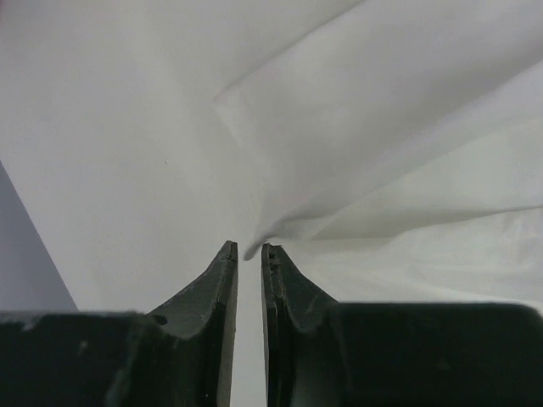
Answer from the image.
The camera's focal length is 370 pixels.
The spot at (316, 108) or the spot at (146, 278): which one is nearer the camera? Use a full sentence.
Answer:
Checking the spot at (316, 108) against the spot at (146, 278), the one with less depth is the spot at (316, 108).
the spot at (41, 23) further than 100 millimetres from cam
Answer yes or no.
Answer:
yes
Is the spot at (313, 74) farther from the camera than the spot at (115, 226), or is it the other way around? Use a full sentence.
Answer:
Checking the spot at (313, 74) against the spot at (115, 226), the farther from the camera turns out to be the spot at (115, 226).
